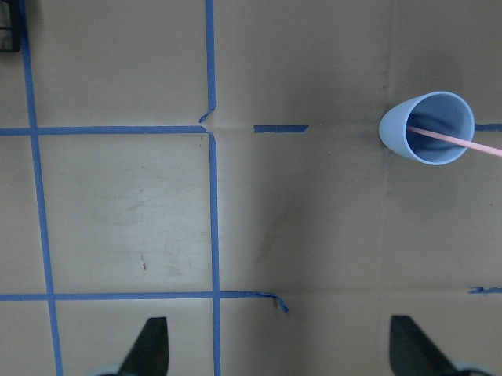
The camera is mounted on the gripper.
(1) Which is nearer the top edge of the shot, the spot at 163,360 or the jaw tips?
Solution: The jaw tips.
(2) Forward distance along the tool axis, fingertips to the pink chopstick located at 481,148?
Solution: 22.9 cm.
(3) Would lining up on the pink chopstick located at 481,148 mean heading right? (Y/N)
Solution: Y.
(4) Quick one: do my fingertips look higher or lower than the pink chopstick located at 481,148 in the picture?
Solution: Lower.
